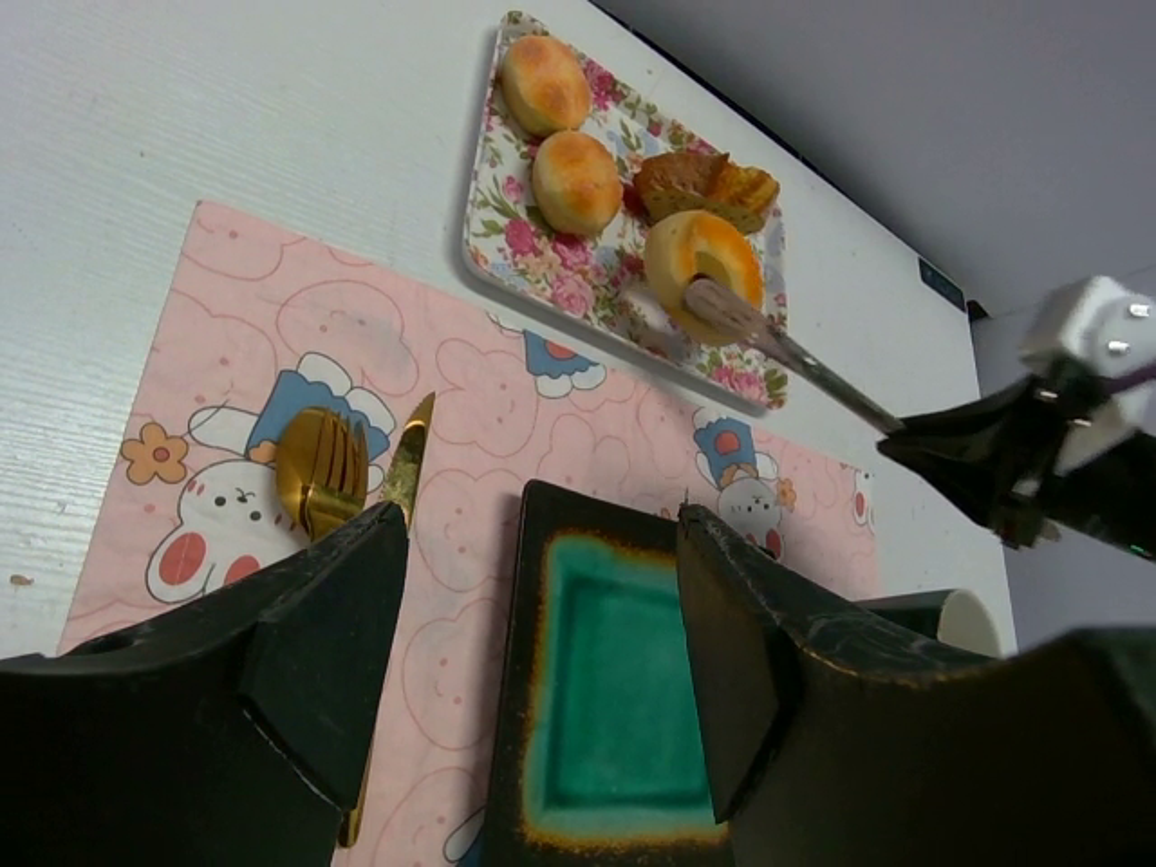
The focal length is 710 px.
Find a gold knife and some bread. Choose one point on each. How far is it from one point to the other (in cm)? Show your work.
Gold knife: at (400, 488), depth ≈ 35.9 cm
Bread: at (544, 80), depth ≈ 44.4 cm
Difference in the image plane ≈ 26.1 cm
Depth difference = 44.4 − 35.9 = 8.5 cm
Total distance = √(difference in the image plane² + depth difference²) = √(26.1² + 8.5²) = 27.4 cm
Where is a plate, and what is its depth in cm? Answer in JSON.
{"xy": [587, 279], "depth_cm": 47.6}
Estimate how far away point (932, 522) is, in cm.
68.8
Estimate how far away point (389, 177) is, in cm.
40.1
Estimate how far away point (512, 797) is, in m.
0.341
